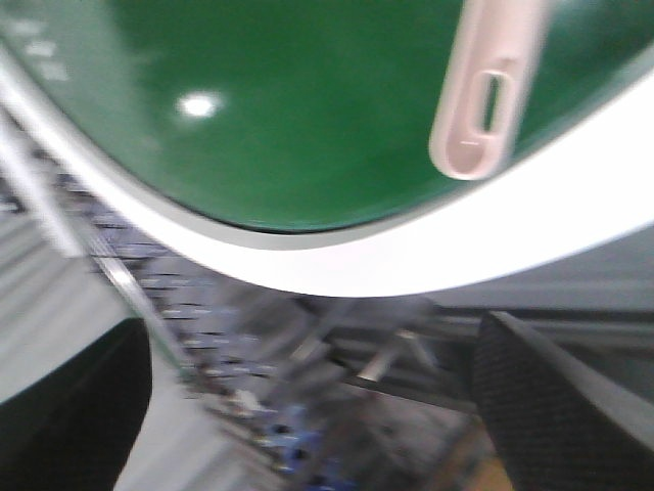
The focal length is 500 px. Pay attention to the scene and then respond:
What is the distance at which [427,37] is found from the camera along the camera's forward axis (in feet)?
1.028

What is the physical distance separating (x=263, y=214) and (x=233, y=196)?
5.2 cm

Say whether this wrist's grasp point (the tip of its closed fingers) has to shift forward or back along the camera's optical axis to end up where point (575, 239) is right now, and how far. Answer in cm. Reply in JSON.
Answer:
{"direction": "forward", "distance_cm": 16.8}

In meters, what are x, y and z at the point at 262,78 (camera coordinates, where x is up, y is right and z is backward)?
(0.131, -0.046, -0.451)

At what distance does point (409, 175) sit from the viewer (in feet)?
1.294

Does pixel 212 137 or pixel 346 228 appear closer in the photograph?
pixel 346 228

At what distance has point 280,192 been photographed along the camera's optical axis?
0.546m

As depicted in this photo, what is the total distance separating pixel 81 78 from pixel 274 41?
460 millimetres

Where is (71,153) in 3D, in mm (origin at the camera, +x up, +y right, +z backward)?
(127, -436, -912)

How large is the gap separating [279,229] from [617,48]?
40.1 cm

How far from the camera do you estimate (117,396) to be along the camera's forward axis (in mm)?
101

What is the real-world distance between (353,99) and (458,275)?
15.5 centimetres

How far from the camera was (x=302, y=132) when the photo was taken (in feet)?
1.494

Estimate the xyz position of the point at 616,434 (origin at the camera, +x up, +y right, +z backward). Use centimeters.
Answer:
(-2.9, 4.3, -7.2)

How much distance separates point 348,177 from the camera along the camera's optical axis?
0.447 m

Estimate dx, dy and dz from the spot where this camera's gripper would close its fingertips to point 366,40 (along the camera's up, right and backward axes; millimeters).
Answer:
(157, 36, -227)

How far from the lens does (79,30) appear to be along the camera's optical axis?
655 millimetres

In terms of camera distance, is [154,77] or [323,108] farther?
[154,77]

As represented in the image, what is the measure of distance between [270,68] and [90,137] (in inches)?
22.48

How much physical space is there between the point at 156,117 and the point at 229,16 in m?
0.247

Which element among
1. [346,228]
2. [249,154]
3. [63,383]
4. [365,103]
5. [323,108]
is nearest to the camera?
[63,383]

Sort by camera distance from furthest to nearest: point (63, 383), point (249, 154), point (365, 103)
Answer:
point (249, 154)
point (365, 103)
point (63, 383)

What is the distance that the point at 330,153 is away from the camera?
446 mm

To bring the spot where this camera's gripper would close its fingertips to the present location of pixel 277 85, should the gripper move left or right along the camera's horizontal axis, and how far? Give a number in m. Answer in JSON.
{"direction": "left", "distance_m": 0.032}

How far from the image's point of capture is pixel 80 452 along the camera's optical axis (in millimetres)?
87

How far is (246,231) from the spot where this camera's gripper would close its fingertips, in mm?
516

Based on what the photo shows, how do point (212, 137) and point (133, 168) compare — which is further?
point (133, 168)
